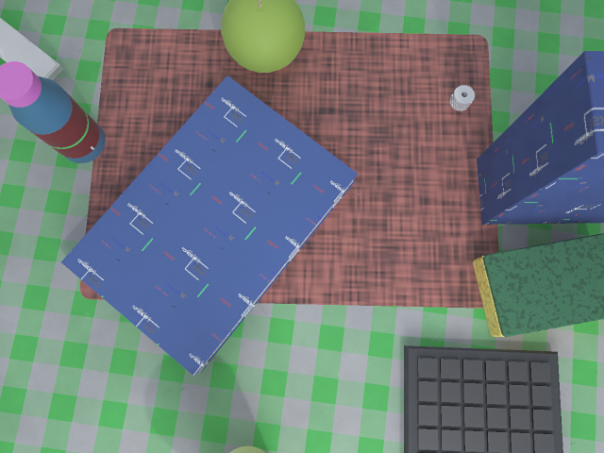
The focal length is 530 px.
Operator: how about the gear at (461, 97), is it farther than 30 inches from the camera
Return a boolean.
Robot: False
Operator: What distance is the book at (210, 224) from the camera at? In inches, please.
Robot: It's roughly 18.3 inches from the lens.
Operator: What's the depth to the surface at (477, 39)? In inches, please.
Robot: Depth: 20.7 inches.
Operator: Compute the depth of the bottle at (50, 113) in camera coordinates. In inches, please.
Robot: Looks like 16.2 inches.
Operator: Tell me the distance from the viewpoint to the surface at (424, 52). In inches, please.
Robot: 20.6 inches.
